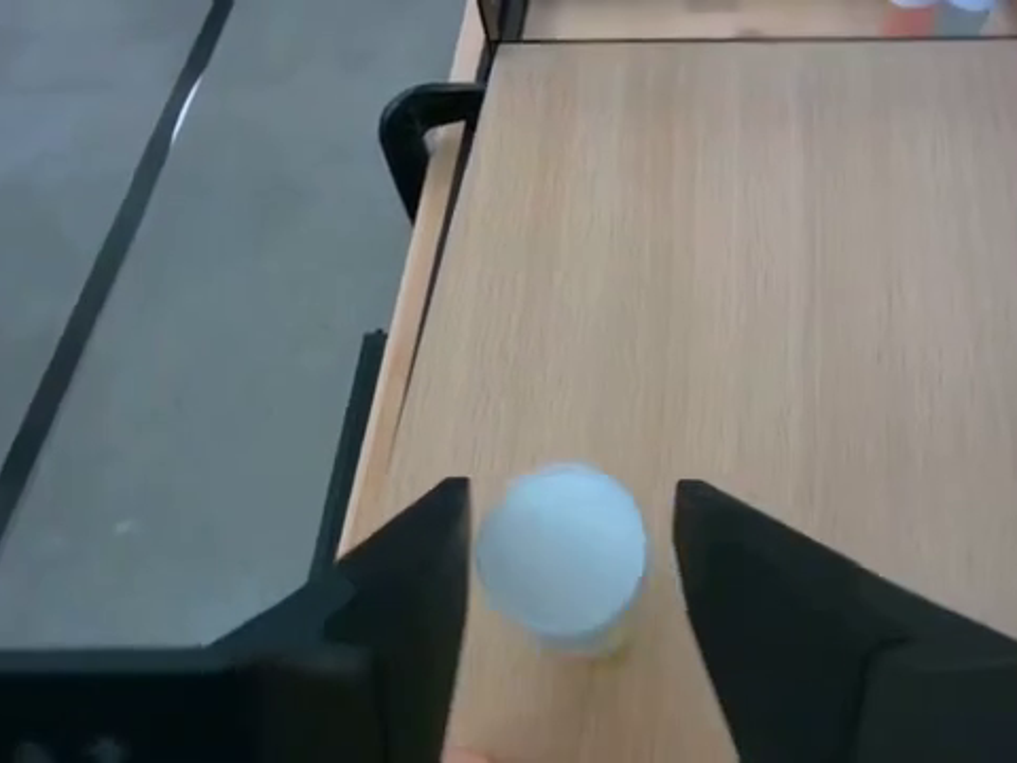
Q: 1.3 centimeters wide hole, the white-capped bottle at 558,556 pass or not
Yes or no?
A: no
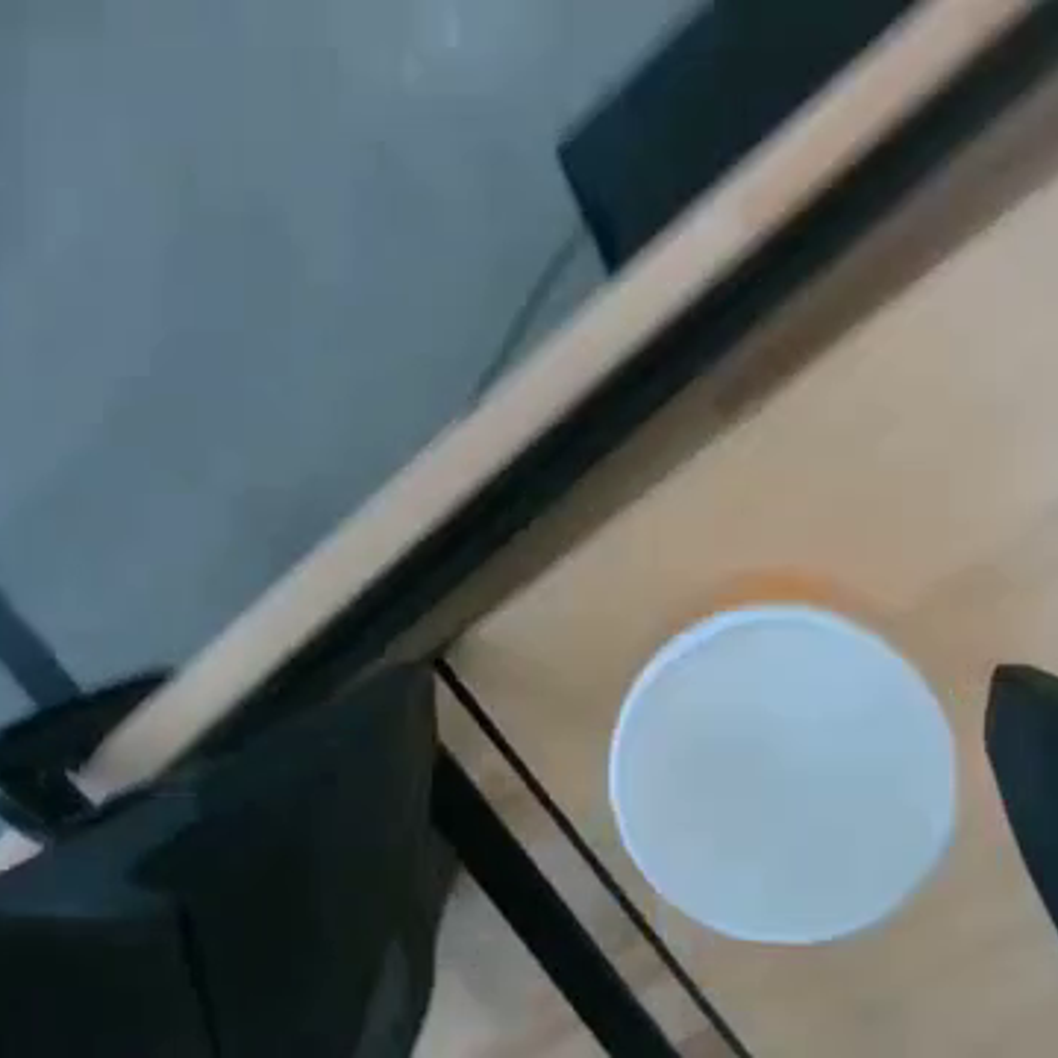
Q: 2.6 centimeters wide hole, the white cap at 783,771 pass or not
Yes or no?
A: no
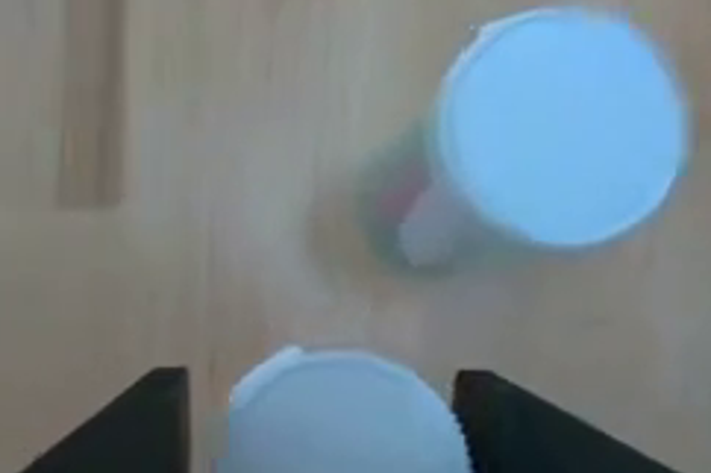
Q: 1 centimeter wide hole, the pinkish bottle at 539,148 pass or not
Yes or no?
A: no
